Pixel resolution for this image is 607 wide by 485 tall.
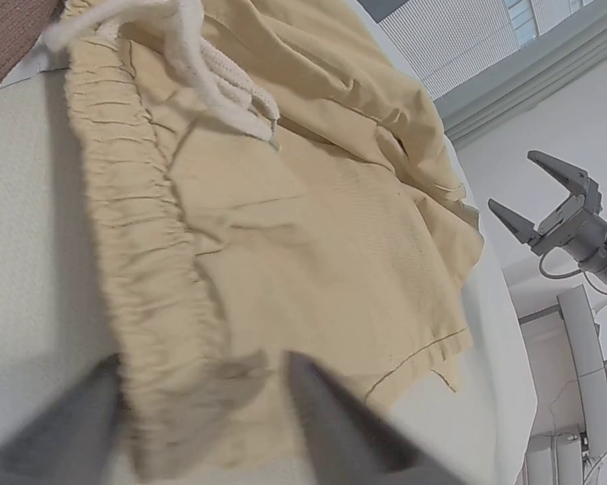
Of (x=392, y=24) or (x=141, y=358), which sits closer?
(x=141, y=358)

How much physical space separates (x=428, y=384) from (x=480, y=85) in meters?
1.824

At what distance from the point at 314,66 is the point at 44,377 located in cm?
17.0

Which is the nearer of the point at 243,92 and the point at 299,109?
the point at 243,92

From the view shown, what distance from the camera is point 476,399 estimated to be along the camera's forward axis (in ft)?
1.307

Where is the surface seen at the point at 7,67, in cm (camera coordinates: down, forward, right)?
(-4.6, 6.3, -7.9)

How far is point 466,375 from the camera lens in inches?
15.20

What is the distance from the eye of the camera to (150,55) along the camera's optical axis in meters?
0.106

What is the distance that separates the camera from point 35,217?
0.244 ft

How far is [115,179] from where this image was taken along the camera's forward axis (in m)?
0.088

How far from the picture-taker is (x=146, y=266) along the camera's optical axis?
0.089 metres

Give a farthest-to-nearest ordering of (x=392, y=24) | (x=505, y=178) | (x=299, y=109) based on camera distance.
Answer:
(x=505, y=178)
(x=392, y=24)
(x=299, y=109)

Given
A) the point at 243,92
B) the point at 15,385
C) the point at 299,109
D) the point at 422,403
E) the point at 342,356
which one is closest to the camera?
the point at 15,385

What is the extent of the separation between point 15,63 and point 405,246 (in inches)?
9.78

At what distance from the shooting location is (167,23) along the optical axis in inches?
3.93

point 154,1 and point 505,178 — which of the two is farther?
point 505,178

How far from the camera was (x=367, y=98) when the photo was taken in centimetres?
19.9

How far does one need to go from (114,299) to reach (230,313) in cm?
3.5

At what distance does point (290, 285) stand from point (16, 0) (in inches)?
5.35

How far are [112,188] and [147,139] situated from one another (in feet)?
0.075

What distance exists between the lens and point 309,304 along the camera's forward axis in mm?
143

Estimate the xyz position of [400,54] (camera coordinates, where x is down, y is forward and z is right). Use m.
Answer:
(-0.837, 1.487, 0.491)

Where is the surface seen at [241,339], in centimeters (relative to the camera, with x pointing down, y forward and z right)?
(2.9, 10.3, -1.7)
